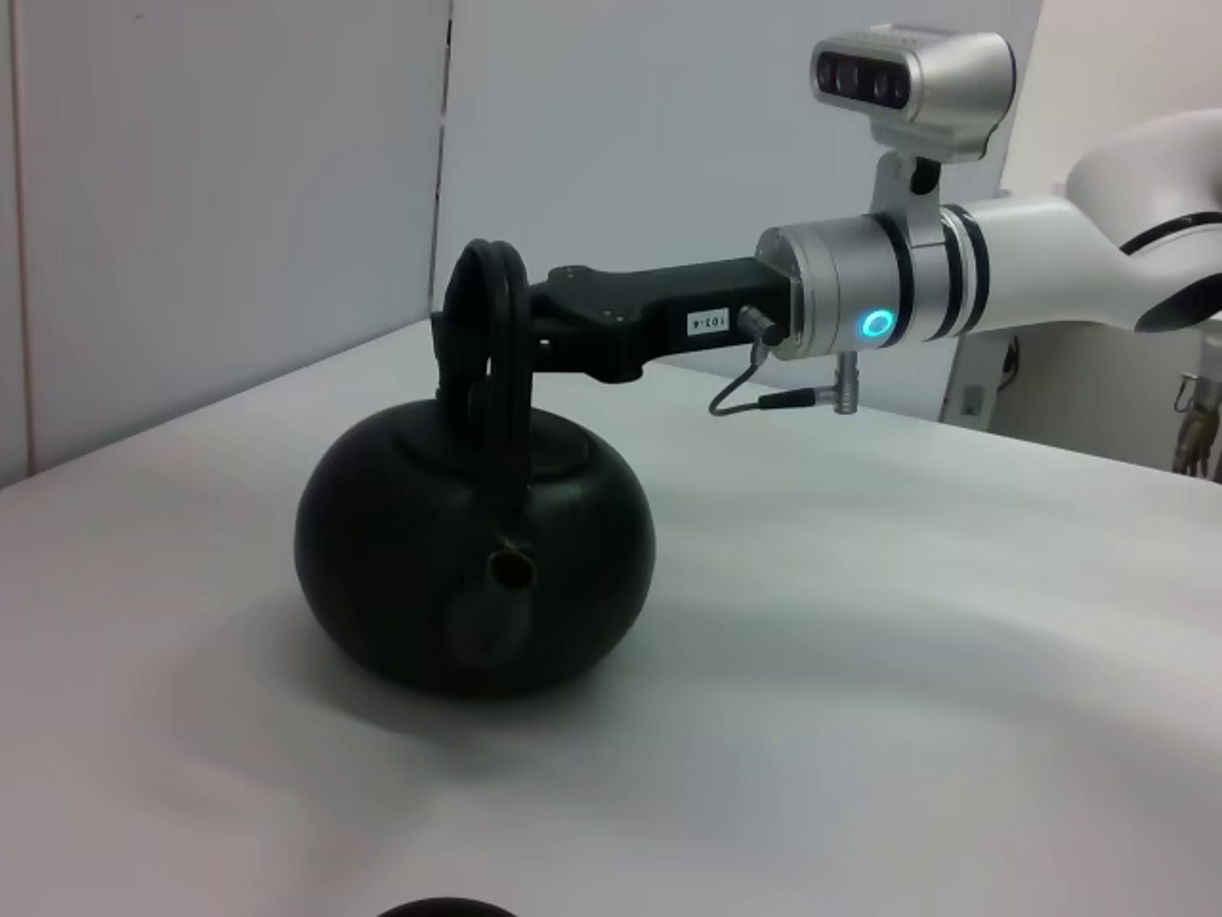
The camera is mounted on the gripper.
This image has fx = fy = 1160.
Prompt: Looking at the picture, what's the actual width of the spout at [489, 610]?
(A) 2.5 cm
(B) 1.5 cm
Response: A

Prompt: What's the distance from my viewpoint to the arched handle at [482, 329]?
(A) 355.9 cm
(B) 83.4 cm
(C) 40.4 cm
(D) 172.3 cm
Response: C

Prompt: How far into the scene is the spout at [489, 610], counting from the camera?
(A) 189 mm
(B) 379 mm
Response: B

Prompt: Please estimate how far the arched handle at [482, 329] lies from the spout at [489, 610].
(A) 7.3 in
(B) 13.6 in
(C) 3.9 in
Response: C

